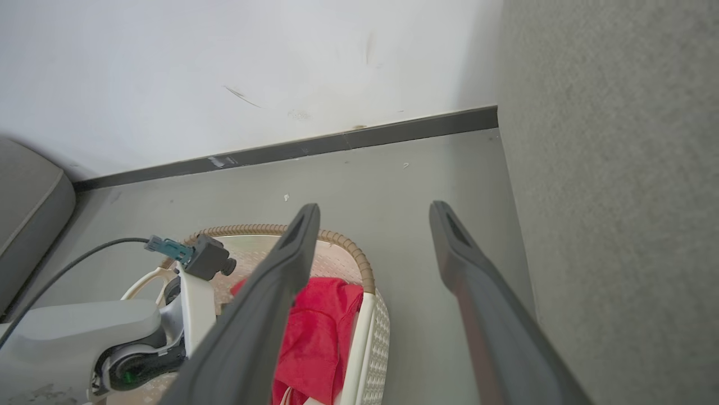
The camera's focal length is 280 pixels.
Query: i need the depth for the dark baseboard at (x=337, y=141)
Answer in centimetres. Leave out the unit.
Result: 55.3
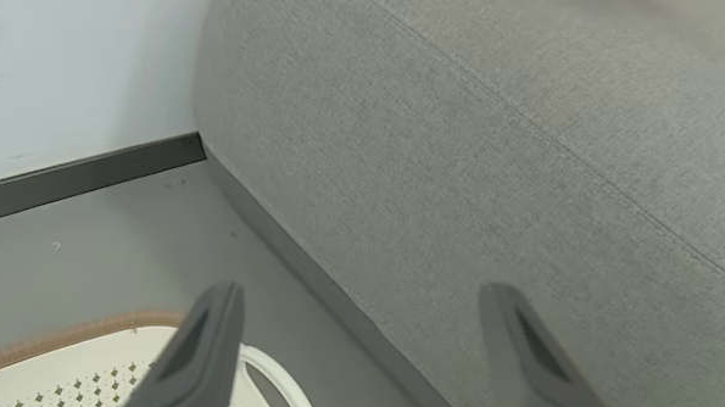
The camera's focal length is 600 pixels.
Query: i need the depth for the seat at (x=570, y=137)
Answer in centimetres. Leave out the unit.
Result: 35.6
